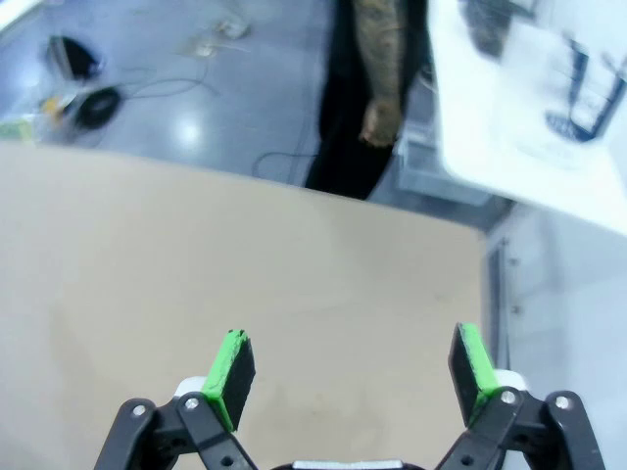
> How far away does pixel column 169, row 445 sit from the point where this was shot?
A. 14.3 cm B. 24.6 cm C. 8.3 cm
C
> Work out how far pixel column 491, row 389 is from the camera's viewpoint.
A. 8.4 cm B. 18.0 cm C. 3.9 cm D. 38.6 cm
A
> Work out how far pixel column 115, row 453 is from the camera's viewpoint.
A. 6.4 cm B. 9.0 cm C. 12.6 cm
A
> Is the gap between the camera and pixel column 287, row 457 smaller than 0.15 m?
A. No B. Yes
A
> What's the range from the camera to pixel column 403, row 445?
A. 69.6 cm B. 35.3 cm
B
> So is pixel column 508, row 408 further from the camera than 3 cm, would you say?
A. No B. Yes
B
